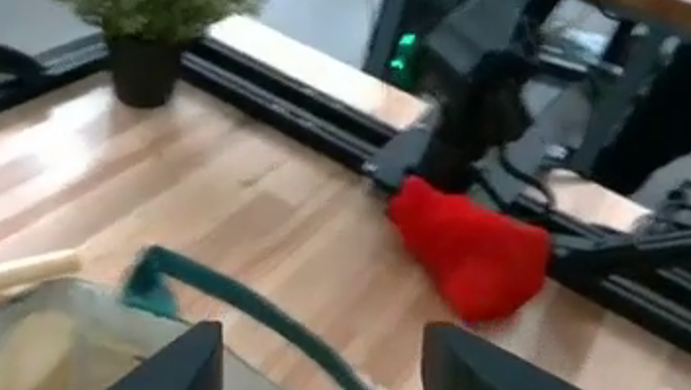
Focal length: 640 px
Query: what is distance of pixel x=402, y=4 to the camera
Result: 169.7 centimeters
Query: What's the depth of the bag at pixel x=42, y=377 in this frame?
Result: 28.0 centimeters
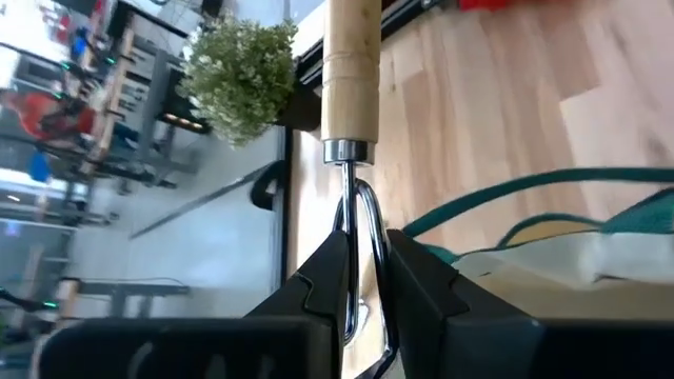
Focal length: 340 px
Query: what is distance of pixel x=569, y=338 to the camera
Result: 3.5 centimeters
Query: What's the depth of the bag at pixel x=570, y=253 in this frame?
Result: 17.2 centimeters
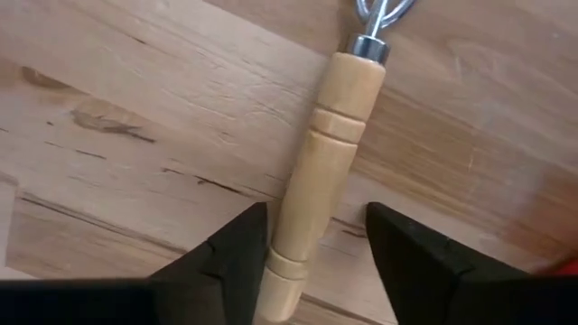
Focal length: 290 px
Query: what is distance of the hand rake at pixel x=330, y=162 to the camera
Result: 9.2 centimeters
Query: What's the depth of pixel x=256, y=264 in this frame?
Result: 8.5 centimeters
